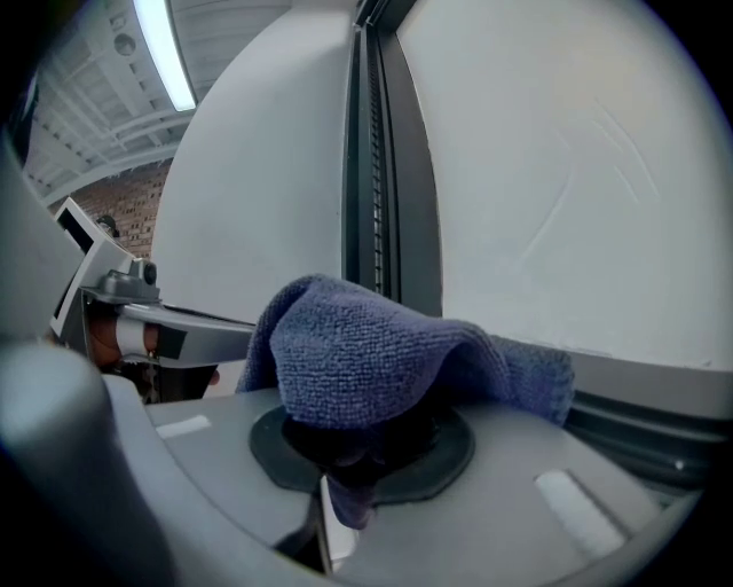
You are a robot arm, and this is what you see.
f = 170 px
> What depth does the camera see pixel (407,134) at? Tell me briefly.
From the viewpoint of this photo, pixel (407,134) is 16.5 centimeters away.
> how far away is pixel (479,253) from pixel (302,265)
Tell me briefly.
The segment joining pixel (302,265) and pixel (479,253) has a length of 21.6 centimeters.
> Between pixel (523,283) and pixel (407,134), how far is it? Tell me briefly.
The vector from pixel (407,134) to pixel (523,283) has a length of 20.5 centimeters.
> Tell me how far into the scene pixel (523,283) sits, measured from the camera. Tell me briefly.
Pixel (523,283) sits 10.4 centimeters from the camera.
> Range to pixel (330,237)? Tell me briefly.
The range from the camera to pixel (330,237) is 24.8 centimeters.
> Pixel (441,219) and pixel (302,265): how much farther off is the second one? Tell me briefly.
Subtracting the depth of pixel (441,219) from that of pixel (302,265) gives 5.6 centimeters.
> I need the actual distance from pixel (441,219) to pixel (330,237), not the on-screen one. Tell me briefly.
The distance of pixel (441,219) from pixel (330,237) is about 15.4 centimeters.
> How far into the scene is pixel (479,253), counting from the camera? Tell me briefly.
Pixel (479,253) is at a depth of 14.1 centimeters.
